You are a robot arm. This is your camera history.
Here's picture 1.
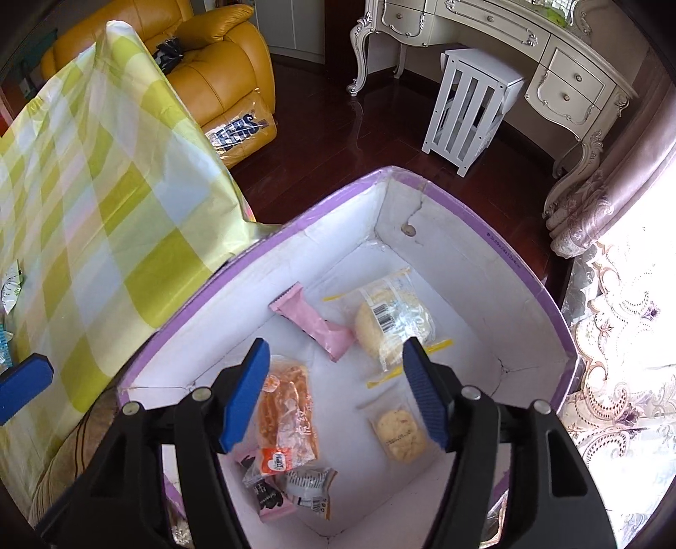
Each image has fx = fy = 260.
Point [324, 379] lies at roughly 0.247 m from the camera.
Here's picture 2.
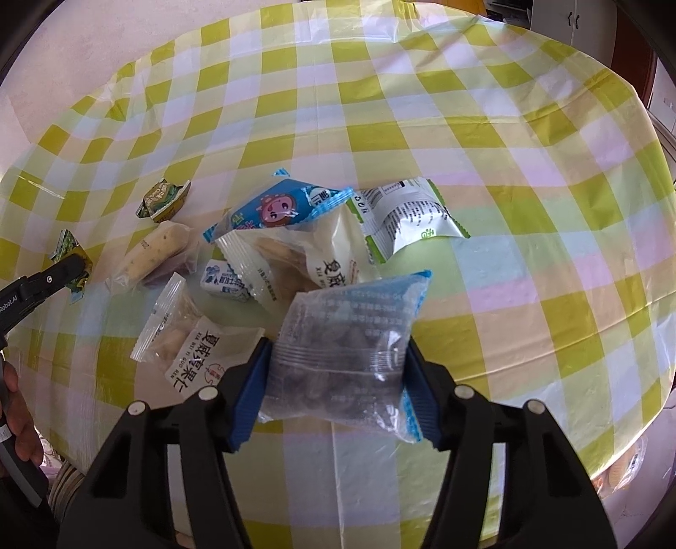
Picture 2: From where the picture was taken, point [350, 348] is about 0.097 m away.
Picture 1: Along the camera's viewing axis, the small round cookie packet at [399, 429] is 0.216 m out.
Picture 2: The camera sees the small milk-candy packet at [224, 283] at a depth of 0.147 m.
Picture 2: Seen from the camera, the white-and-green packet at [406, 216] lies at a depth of 0.144 m.
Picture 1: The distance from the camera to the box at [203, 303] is 0.166 m.
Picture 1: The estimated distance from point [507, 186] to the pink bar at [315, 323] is 1.168 m.
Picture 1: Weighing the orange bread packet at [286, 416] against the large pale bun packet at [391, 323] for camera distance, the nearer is the orange bread packet.
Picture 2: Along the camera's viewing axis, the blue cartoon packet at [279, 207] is 0.133 m out.
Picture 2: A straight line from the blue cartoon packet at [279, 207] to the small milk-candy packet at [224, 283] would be 0.057 m long.
